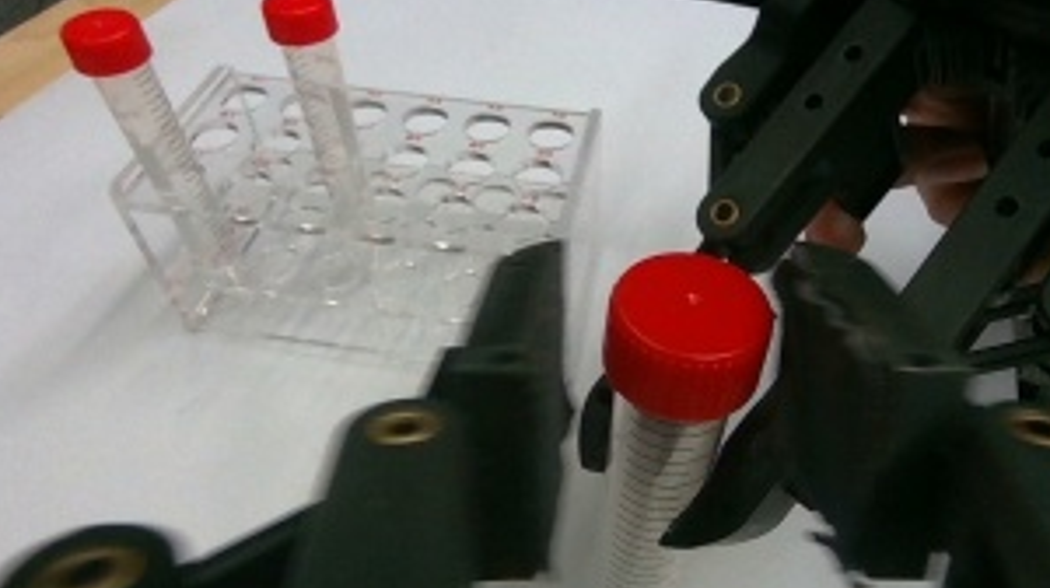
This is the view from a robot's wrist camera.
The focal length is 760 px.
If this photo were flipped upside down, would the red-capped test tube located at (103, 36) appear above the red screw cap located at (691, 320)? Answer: No.
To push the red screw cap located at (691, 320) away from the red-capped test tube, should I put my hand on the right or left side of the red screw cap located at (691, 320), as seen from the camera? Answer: Left.
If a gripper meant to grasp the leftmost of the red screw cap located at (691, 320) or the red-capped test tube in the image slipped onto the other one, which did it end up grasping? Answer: The red screw cap.
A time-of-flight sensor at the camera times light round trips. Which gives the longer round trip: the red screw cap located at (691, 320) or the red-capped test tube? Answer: The red-capped test tube.
